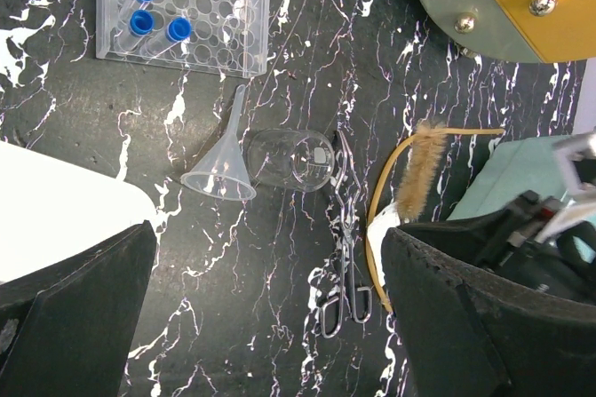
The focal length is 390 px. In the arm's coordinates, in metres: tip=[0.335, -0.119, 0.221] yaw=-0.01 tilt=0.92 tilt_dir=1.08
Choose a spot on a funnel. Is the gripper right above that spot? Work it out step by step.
Funnel: pixel (218, 163)
Where the gripper would land: (143, 188)
Gap right in the picture ≈ 0.056 m
Gap up in the picture ≈ 0.022 m
Picture right, in the arm's axes = (cos(yaw), sin(yaw)) = (cos(-0.01), sin(-0.01)) = (1.000, -0.010)
Picture up, in the arm's axes = (-sin(yaw), cos(yaw)) = (0.010, 1.000)
Move = gap right * picture right + gap up * picture up = 0.056 * (1.000, -0.010) + 0.022 * (0.010, 1.000) = (0.056, 0.021) m
Target = tip + move = (0.335, -0.119) + (0.056, 0.021) = (0.391, -0.098) m
Length of the move = sqrt(0.056^2 + 0.021^2) = 0.060 m
Lined up (within 0.02 m)? 0.060 >= 0.02, so no
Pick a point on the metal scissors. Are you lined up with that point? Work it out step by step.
Metal scissors: pixel (347, 205)
Where the gripper would land: (143, 188)
Gap right in the picture ≈ 0.226 m
Gap up in the picture ≈ -0.030 m
Picture right, in the arm's axes = (cos(yaw), sin(yaw)) = (cos(-0.01), sin(-0.01)) = (1.000, -0.010)
Picture up, in the arm's axes = (-sin(yaw), cos(yaw)) = (0.010, 1.000)
Move = gap right * picture right + gap up * picture up = 0.226 * (1.000, -0.010) + (-0.030) * (0.010, 1.000) = (0.226, -0.032) m
Target = tip + move = (0.335, -0.119) + (0.226, -0.032) = (0.561, -0.151) m
Length of the move = sqrt(0.226^2 + (-0.032)^2) = 0.228 m
Lined up (within 0.02 m)? 0.228 >= 0.02, so no
